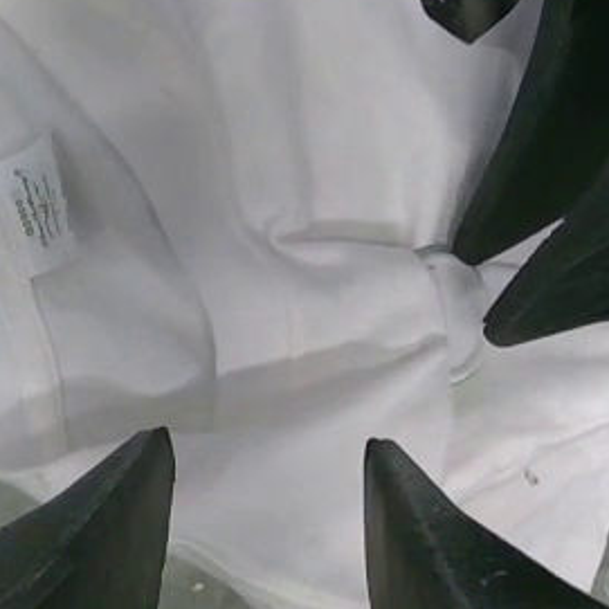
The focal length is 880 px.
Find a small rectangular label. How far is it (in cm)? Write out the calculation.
Pixel: (25, 180)
Edges: (18, 153), (55, 266)
Apparent size = √((55 − 18)² + (266 − 153)²) = 119 px
Actual size ≈ 3.0 cm
Distance = focal length × actual size / apparent size = 880 × 3.0 / 119 = 22.2 cm
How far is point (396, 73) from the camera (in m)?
0.249
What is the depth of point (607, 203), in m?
0.199
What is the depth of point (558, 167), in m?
0.244
